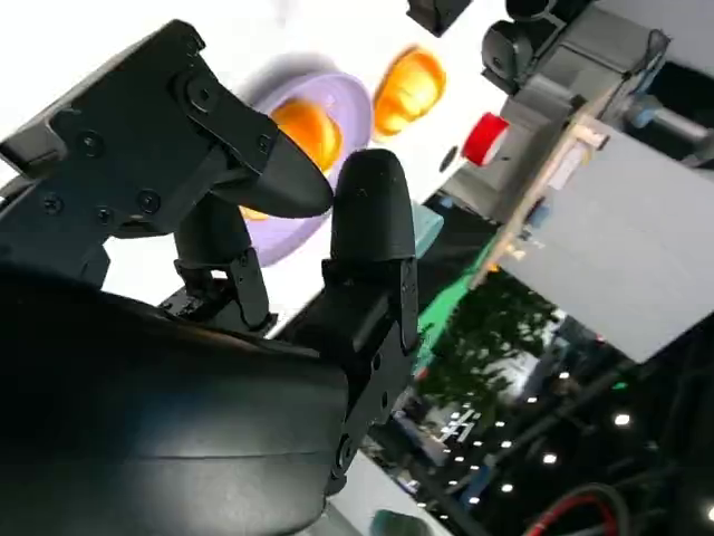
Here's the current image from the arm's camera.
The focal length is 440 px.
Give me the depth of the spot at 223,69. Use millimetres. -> ~281 millimetres
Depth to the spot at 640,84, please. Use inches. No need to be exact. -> ~81 inches
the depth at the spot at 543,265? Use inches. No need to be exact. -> ~100 inches
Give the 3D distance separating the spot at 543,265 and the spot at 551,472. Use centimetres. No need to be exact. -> ~305 centimetres
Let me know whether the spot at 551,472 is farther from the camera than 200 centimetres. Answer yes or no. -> Yes
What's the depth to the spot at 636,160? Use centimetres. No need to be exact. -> ~194 centimetres
